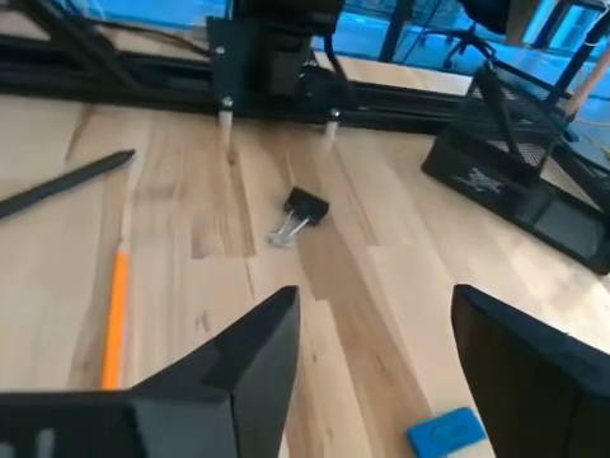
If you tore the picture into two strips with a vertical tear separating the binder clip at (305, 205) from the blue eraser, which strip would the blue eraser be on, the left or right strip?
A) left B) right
B) right

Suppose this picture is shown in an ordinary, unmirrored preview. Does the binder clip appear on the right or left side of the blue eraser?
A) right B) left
B) left

